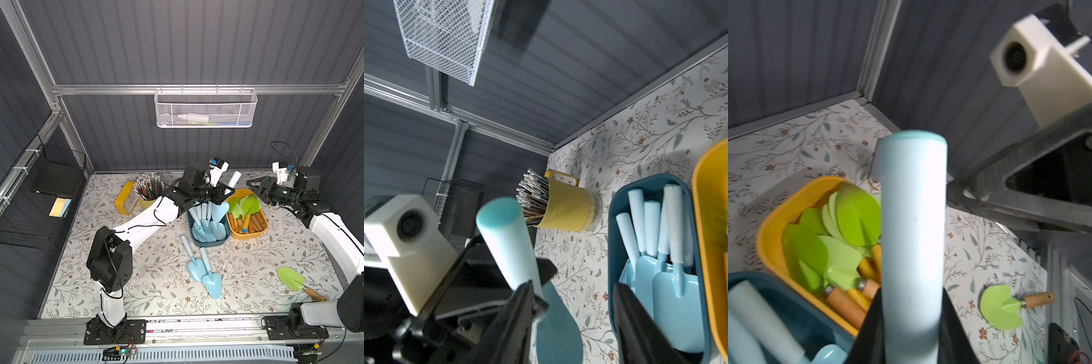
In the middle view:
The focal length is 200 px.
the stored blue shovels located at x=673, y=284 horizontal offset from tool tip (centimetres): 13.7 to the right
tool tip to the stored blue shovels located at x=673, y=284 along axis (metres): 0.132
